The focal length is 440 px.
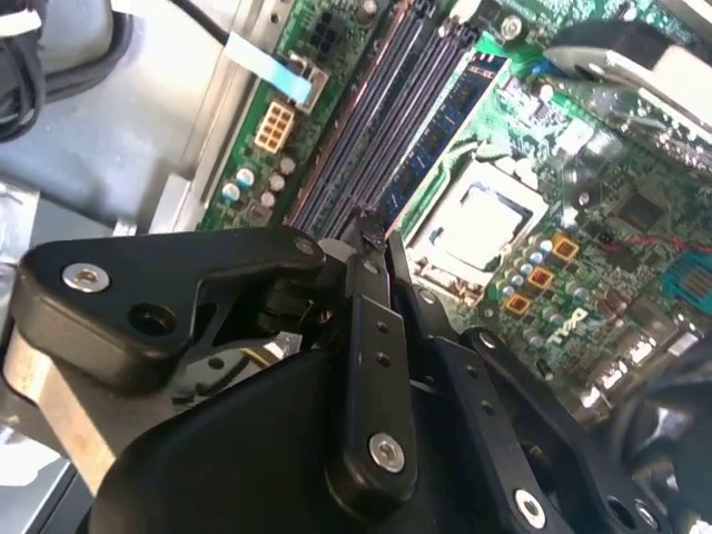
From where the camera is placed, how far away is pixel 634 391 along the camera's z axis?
0.21 metres

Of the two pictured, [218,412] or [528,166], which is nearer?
[218,412]

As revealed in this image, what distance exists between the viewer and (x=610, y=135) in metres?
0.20

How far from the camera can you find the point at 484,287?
0.23 metres

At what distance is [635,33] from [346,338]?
4.47 inches

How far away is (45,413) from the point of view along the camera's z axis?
68 millimetres

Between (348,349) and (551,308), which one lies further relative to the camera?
(551,308)

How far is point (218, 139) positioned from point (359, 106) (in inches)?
2.74

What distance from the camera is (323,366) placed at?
0.09 meters

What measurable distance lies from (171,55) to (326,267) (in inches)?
5.44

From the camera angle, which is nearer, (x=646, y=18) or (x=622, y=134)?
(x=646, y=18)

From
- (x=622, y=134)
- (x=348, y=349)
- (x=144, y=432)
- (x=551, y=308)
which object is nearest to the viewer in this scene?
(x=144, y=432)

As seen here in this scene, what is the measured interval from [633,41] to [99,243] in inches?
5.51

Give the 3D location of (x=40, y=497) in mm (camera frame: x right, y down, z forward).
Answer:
(-111, 82, 153)

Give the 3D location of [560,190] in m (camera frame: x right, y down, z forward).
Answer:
(0.097, -0.036, 0.208)

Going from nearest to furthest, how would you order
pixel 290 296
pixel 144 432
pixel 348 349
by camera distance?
1. pixel 144 432
2. pixel 348 349
3. pixel 290 296

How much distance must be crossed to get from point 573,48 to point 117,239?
140 millimetres

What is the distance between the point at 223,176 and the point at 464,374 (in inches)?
5.95

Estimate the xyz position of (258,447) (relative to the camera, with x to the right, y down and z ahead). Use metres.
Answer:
(-0.014, 0.026, 0.063)

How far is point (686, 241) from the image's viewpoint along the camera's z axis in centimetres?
22.2

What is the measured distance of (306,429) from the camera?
0.07 meters

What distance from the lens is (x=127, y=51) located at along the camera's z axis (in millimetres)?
189

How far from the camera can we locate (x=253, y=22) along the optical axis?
0.605 feet
